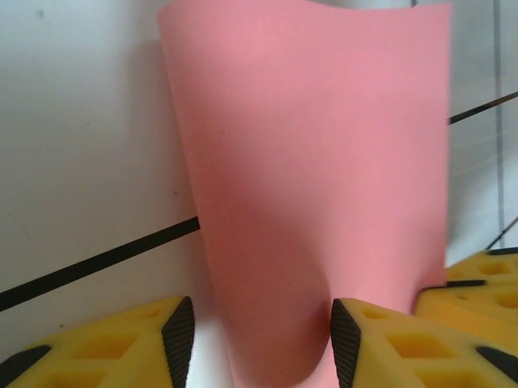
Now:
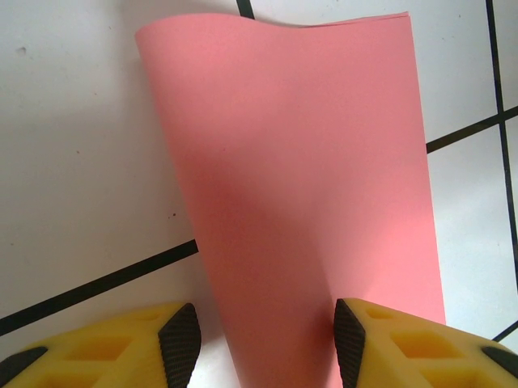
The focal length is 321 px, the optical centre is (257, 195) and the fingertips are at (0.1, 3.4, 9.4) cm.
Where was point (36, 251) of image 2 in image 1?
[37, 222]
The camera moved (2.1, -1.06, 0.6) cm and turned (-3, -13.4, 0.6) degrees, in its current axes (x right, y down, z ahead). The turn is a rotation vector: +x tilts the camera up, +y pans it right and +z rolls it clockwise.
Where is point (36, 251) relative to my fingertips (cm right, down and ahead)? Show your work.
Same point in image 1: (37, 222)
Lens distortion: small
Without the rotation = (37, 222) rotated by (3, 13.4, -0.6) degrees = (134, 205)
Shift in x = 134 − 36 = 98 px
Pixels from centre = 134 − 257 = -123 px
Depth = (focal length × move right − pixels from centre × move ahead) / shift = (321 × 2.1 − (-123) × 0.6) / 98 = (674.1 − (-73.8)) / 98 = 747.9 / 98 = 7.6 cm
Right of the camera = (x − centre x) × depth / focal length = (36 − 257) × 7.6 / 321 = -5.2 cm
Down from the camera = (y − centre y) × depth / focal length = (251 − 195) × 7.6 / 321 = 1.3 cm
Offset = (right, down, depth) − fingertips = (-5.2, 1.3, 7.6) − (0.1, 3.4, 9.4) = (-5.3, -2.1, -1.8) cm
Between the fingers? no
